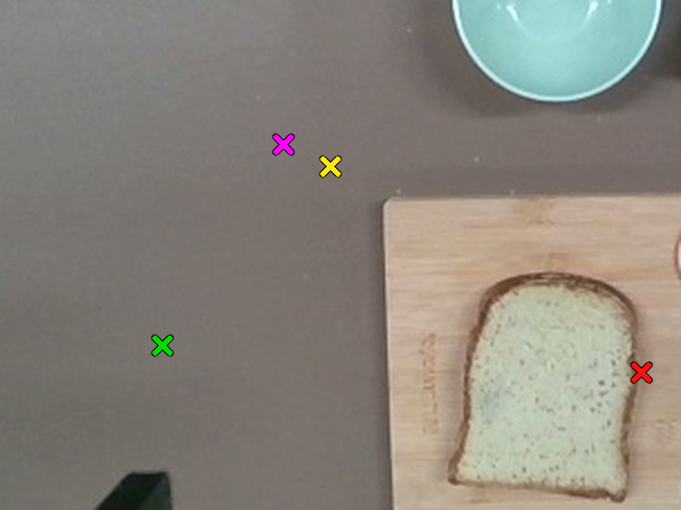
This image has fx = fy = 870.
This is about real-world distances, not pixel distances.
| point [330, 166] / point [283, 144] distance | 3.3 centimetres |
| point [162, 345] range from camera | 61.2 centimetres |
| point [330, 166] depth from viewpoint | 56.8 centimetres |
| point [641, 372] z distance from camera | 54.8 centimetres |
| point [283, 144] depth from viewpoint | 57.1 centimetres |
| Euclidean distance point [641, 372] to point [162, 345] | 31.8 centimetres |
